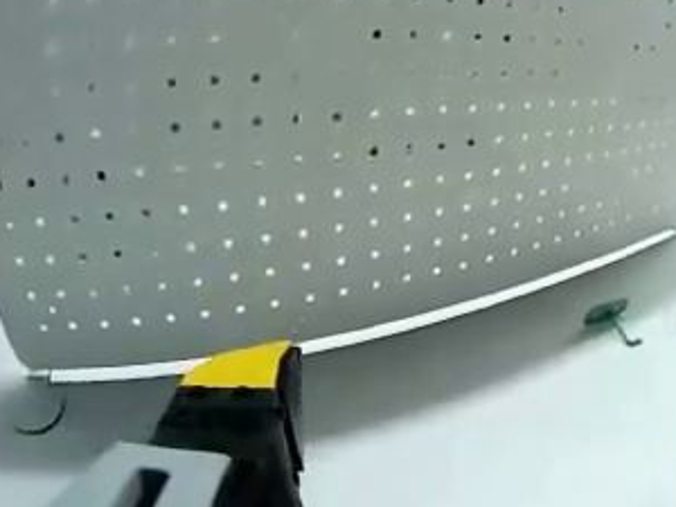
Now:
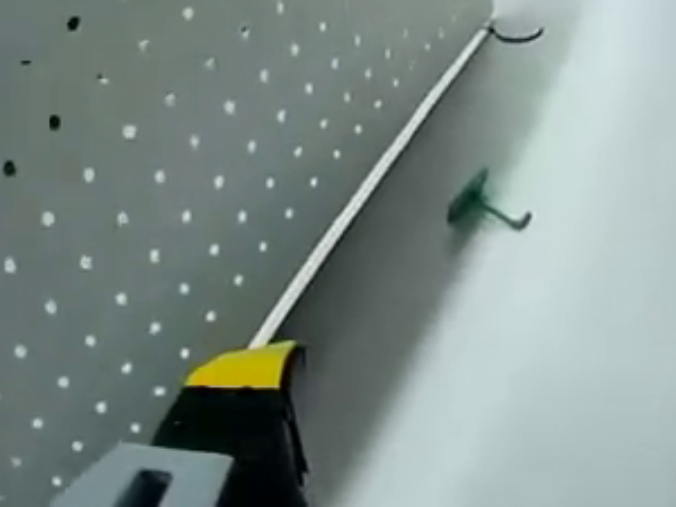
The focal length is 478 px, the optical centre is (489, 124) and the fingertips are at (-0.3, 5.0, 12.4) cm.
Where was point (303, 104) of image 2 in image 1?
[508, 204]
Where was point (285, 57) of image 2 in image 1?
[514, 169]
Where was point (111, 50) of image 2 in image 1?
[388, 102]
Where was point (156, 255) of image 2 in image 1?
[339, 229]
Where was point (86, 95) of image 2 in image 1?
[361, 115]
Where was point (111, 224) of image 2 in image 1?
[328, 192]
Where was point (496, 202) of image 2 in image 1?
[624, 324]
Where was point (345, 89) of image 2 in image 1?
[541, 213]
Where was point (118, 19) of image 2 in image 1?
[402, 88]
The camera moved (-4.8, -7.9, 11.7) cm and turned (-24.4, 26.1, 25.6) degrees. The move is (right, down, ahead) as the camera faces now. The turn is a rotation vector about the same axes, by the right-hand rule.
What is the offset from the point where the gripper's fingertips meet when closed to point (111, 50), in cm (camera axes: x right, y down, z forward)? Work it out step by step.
Match in image 1: (388, 102)
Lens distortion: too large to triangulate
Depth ~ 13.9 cm
Right of the camera ~ -14.5 cm
Down from the camera ~ -2.8 cm
Offset = (right, down, depth) - fingertips = (-14.5, -2.8, 13.9) - (-0.3, 5.0, 12.4) = (-14.2, -7.8, 1.5) cm
Is that point where the fingertips would close? no
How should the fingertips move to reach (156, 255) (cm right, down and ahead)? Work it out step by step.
Match in image 1: (339, 229)
Lens distortion: too large to triangulate
Depth ~ 16.9 cm
Right of the camera ~ -14.8 cm
Down from the camera ~ 5.8 cm
Offset = (right, down, depth) - fingertips = (-14.8, 5.8, 16.9) - (-0.3, 5.0, 12.4) = (-14.5, 0.8, 4.5) cm
Is that point where the fingertips would close? no
